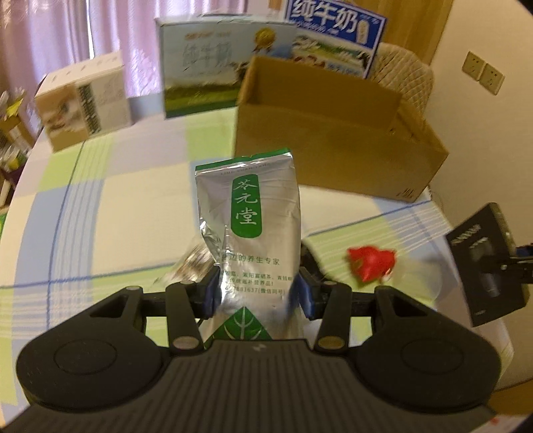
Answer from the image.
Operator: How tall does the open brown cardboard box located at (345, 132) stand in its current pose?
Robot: 12.6 cm
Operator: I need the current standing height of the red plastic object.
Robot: 4.0 cm
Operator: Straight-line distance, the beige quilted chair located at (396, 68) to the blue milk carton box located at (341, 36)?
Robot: 31.3 cm
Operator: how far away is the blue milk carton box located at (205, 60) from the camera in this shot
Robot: 38.8 cm
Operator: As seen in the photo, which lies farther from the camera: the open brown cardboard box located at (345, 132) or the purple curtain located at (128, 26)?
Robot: the purple curtain
